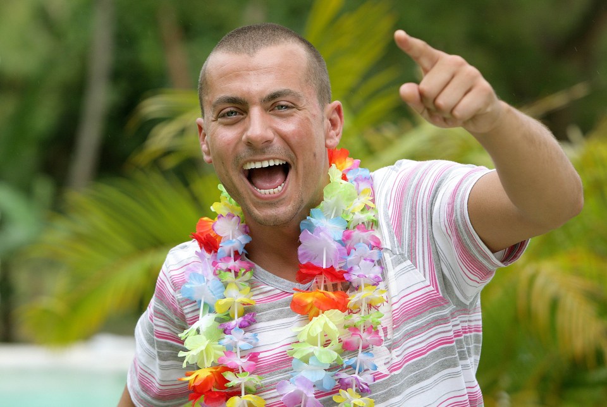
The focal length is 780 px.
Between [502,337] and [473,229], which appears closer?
[473,229]

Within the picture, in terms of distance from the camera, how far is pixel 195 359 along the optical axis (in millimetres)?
2150

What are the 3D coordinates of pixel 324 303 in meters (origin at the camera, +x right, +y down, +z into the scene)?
(0.05, 0.26, 2.04)

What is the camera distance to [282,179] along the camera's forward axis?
221cm

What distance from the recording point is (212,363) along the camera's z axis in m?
2.21

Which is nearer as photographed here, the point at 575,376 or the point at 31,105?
the point at 575,376

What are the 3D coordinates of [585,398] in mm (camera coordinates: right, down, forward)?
(1602, 1107, 4430)

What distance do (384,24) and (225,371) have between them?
2.50 metres

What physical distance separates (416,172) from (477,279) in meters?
0.33

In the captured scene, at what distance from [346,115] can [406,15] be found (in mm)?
8023

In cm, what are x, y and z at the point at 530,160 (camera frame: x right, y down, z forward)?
(48, -9, 164)

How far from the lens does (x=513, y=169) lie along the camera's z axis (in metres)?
1.65

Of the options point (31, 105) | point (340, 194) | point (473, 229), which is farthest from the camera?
point (31, 105)

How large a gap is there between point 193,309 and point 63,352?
9.11 ft

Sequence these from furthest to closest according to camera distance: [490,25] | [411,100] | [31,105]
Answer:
[31,105] > [490,25] > [411,100]

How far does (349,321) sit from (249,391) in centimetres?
33

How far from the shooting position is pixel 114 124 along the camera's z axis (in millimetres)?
16484

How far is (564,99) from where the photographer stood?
492 centimetres

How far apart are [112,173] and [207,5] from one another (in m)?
4.44

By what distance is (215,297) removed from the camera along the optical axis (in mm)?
2211

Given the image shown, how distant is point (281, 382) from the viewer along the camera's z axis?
203 cm

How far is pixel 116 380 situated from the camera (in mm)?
9281

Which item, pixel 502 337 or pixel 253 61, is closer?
pixel 253 61
